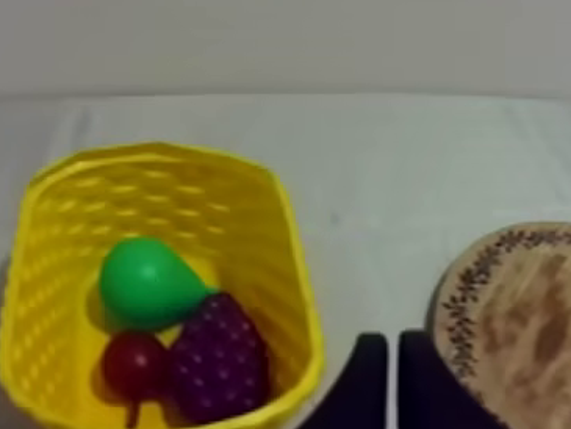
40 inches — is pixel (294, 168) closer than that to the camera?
Yes.
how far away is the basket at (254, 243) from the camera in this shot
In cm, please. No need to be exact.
The basket at (254, 243) sits about 45 centimetres away.
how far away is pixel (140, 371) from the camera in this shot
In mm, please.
Around 399 millimetres.
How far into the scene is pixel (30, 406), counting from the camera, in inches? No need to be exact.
Estimated at 11 inches.
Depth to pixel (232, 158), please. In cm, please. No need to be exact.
Looks like 44 centimetres.
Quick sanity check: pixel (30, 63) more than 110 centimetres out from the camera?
No.
